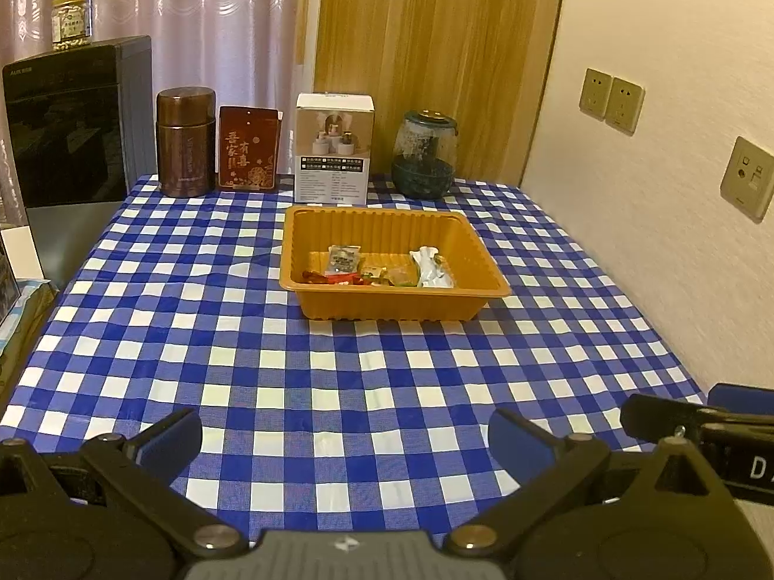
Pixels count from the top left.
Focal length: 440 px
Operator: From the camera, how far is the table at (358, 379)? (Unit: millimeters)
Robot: 467 mm
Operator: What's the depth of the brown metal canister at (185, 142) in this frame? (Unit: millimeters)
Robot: 713 mm
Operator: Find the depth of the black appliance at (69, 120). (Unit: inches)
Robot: 31.7 in
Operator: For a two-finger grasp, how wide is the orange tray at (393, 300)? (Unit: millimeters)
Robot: 280 mm
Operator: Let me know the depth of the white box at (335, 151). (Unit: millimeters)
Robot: 744 mm
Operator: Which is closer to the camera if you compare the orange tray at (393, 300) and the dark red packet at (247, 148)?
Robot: the orange tray
